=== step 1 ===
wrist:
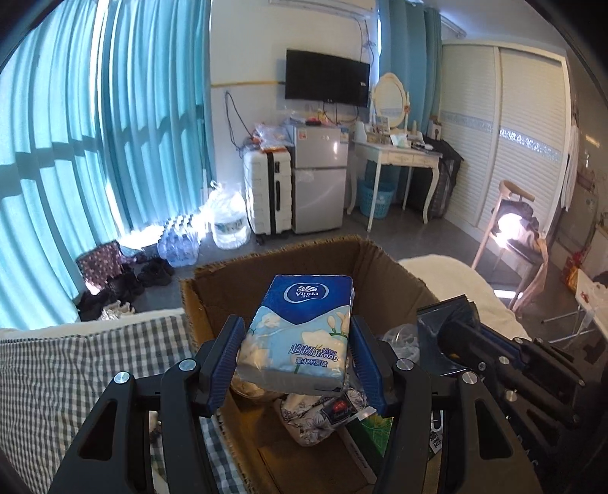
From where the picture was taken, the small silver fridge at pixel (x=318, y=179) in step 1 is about 1.55 m away.
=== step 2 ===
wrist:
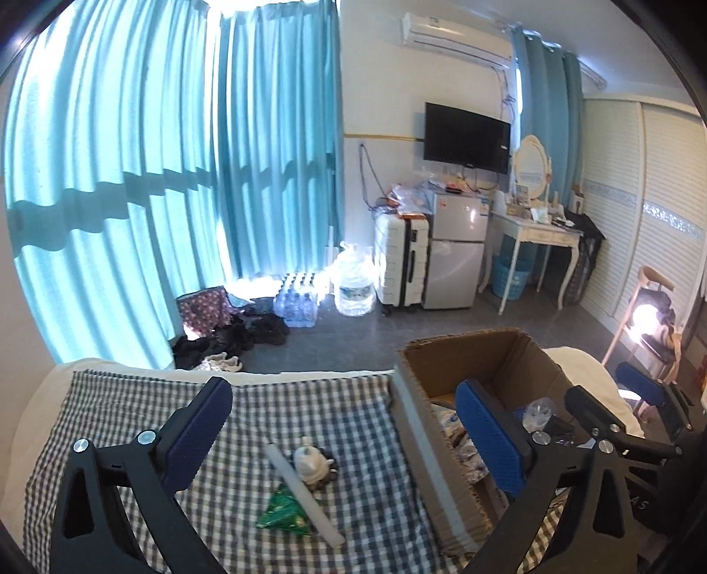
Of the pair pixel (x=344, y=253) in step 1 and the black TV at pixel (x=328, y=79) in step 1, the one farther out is the black TV at pixel (x=328, y=79) in step 1.
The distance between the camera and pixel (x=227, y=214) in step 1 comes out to 1.48 m.
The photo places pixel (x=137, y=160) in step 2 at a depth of 0.84 m.
